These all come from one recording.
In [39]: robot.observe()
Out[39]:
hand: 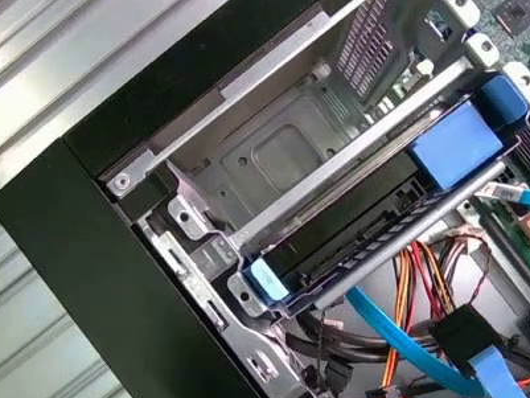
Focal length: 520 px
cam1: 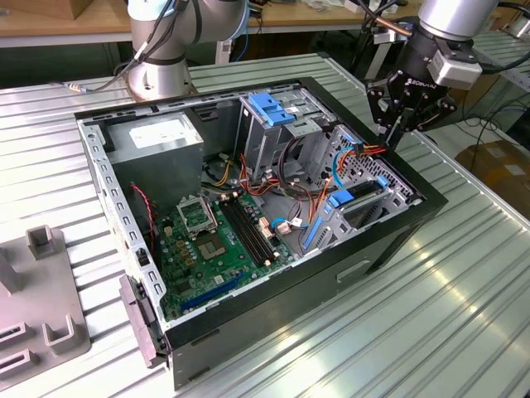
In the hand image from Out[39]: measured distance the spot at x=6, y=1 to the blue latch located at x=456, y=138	32.2 centimetres
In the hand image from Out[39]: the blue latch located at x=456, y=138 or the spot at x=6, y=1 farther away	The spot at x=6, y=1
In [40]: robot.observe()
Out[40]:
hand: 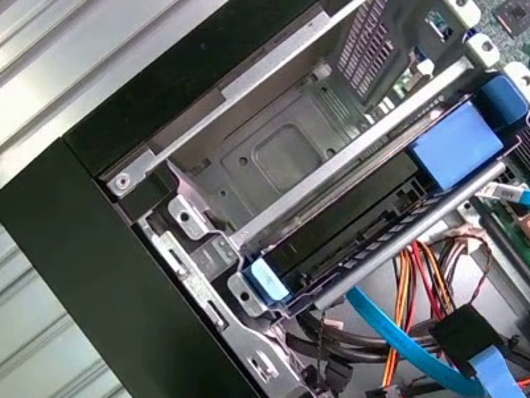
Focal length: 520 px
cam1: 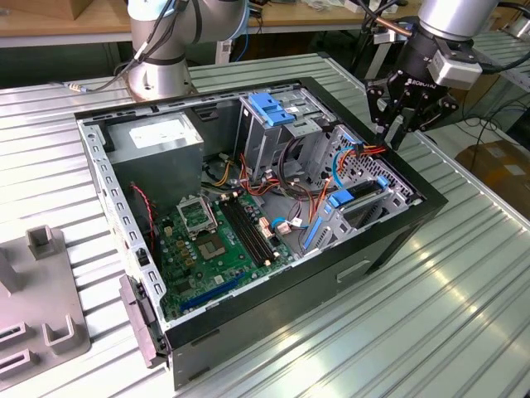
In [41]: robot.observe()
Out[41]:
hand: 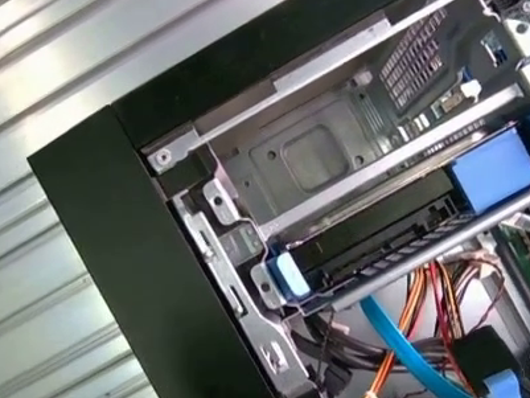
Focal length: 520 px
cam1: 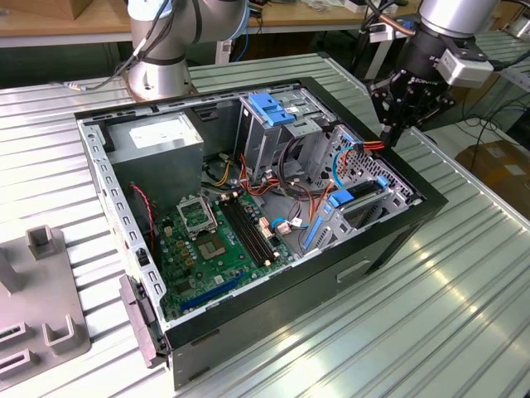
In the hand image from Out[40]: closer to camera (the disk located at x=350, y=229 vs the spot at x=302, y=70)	The disk located at x=350, y=229
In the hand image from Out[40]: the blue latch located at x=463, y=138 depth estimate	19.1 centimetres
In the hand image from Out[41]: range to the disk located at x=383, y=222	19.7 centimetres
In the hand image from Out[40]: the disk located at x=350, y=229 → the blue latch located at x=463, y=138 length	5.1 centimetres
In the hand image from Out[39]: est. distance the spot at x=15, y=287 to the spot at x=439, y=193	29.0 centimetres
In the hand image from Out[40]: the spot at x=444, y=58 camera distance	21.6 centimetres
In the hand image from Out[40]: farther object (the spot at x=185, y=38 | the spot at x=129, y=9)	The spot at x=129, y=9
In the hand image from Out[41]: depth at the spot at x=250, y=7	36.6 centimetres
